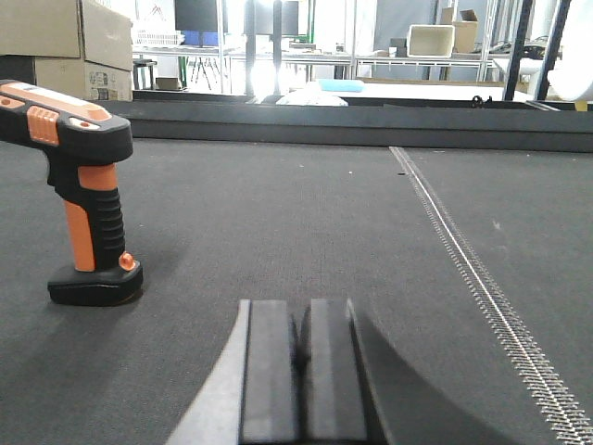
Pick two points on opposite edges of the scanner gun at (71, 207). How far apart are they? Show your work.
True span ≈ 18.0 cm
Edge pixels: (63, 94), (79, 305)
Apparent span = √((79 − 63)² + (305 − 94)²) = 212 px
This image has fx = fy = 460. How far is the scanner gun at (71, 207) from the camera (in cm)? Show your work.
Distance = focal length × true span ÷ apparent span = 460 × 18.0 ÷ 212 = 39.1 cm
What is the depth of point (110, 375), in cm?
32.7
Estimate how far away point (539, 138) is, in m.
0.95
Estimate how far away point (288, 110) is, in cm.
97.9
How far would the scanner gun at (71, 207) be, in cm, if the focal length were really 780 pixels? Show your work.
Distance = focal length × true span ÷ apparent span = 780 × 18.0 ÷ 212 = 66.2 cm
